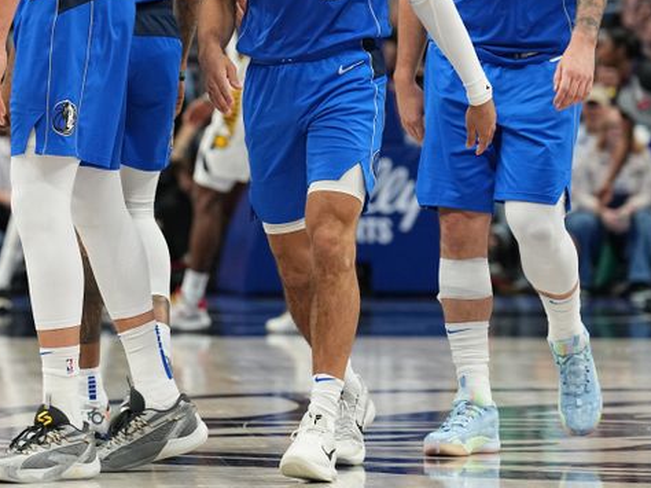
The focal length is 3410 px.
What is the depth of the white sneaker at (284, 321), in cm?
2070.3
